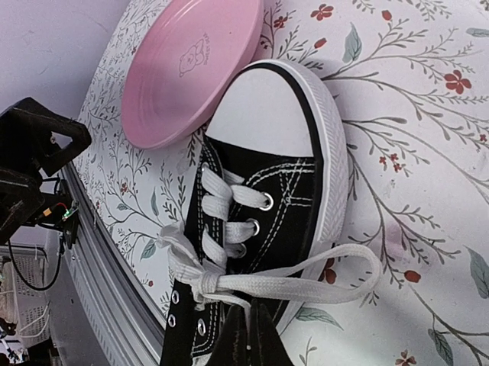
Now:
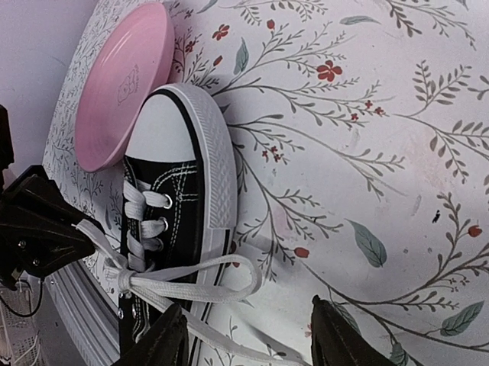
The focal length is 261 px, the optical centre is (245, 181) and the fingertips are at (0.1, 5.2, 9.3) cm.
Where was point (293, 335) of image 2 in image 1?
[381, 362]
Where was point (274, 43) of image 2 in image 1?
[393, 36]
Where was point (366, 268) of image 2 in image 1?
[475, 298]
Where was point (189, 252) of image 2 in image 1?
[289, 267]
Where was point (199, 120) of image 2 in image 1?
[319, 109]
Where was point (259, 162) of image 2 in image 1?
[375, 169]
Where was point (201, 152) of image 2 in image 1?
[321, 149]
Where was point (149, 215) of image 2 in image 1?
[234, 214]
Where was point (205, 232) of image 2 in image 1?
[314, 245]
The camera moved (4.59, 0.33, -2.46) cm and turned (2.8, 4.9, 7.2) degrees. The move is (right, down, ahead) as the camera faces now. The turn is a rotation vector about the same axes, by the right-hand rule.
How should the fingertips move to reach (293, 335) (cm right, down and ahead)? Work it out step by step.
In image 1: (381, 362)
Lens distortion: too large to triangulate
Estimated depth ~ 12.3 cm
Right of the camera ~ 2.6 cm
Down from the camera ~ 8.4 cm
From the fingertips = (right, down, depth) - fingertips = (2.6, 8.4, 12.3) - (0.1, 5.2, 9.3) = (2.5, 3.2, 3.0) cm
Between the fingers? no
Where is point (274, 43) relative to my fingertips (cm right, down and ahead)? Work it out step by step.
In image 1: (393, 36)
Lens distortion: too large to triangulate
Estimated depth ~ 15.5 cm
Right of the camera ~ 1.9 cm
Down from the camera ~ -9.2 cm
From the fingertips = (right, down, depth) - fingertips = (1.9, -9.2, 15.5) - (0.1, 5.2, 9.3) = (1.8, -14.4, 6.2) cm
Between the fingers? no
